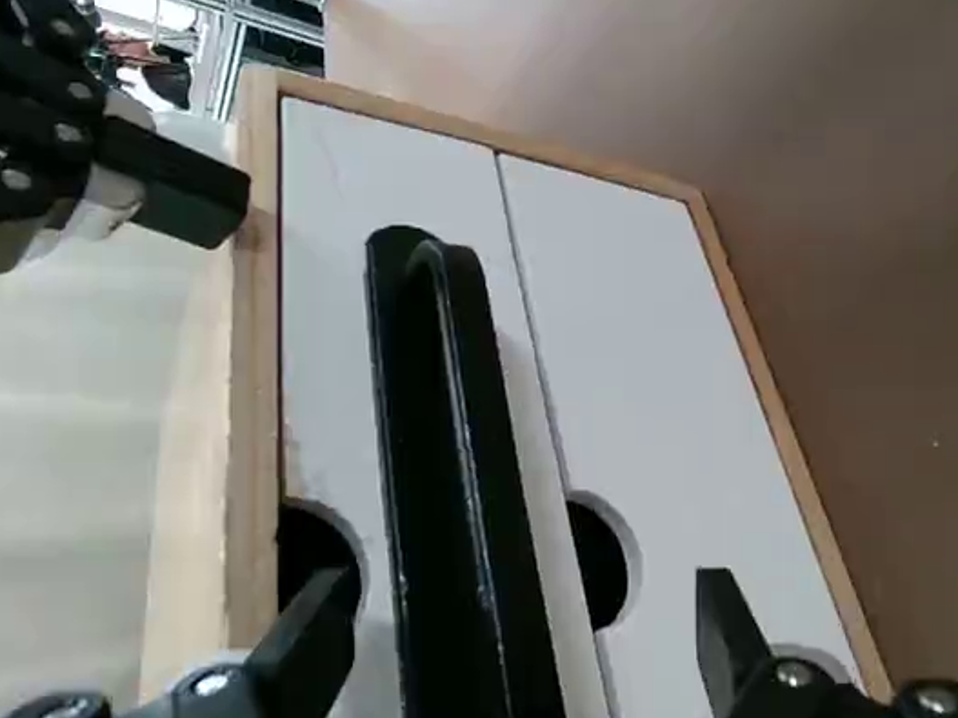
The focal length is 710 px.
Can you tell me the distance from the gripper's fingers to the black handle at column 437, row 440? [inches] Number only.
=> 1.9
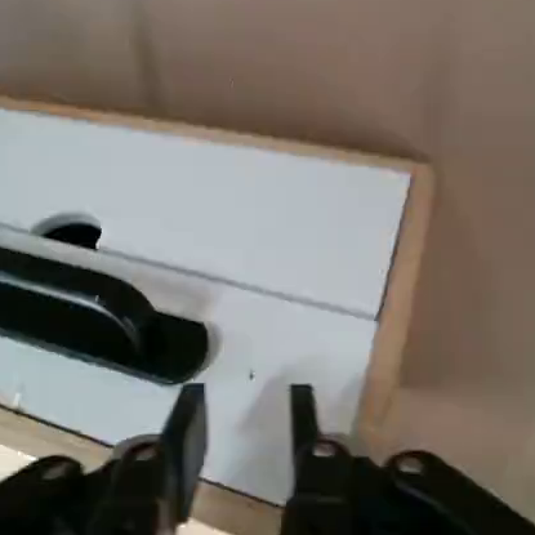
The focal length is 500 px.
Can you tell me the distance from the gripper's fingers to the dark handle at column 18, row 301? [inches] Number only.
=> 4.7
